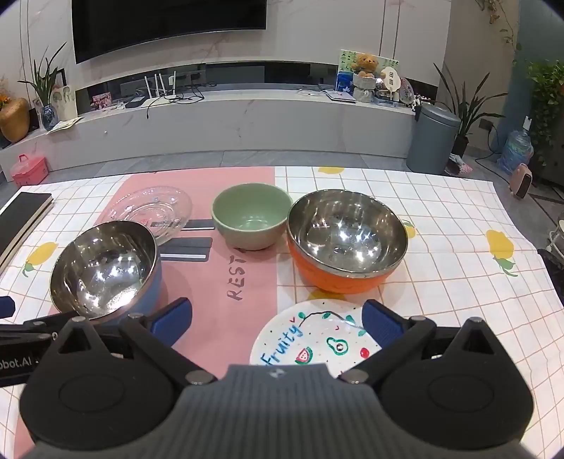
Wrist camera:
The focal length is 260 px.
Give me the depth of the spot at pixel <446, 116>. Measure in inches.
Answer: 42.5 inches
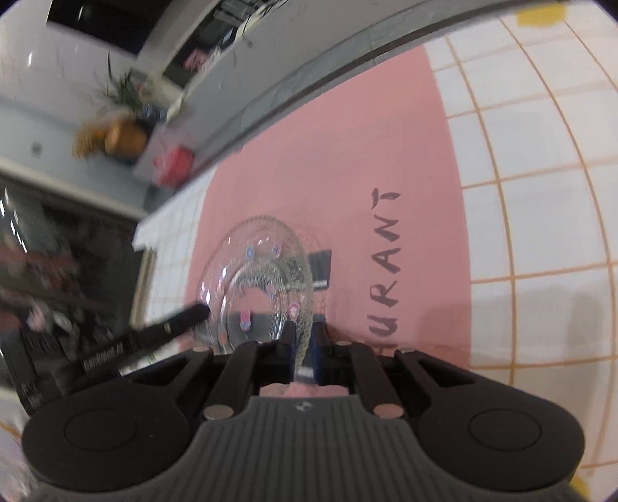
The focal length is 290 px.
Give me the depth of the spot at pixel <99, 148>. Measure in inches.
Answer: 67.9 inches
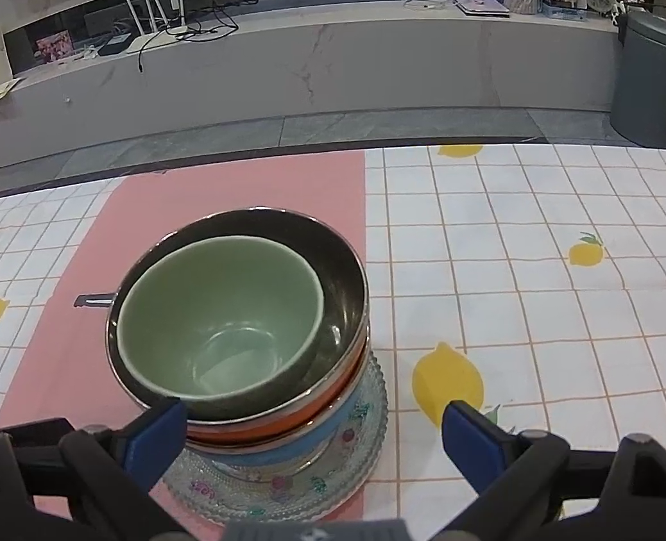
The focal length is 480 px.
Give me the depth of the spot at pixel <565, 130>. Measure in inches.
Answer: 52.6 inches
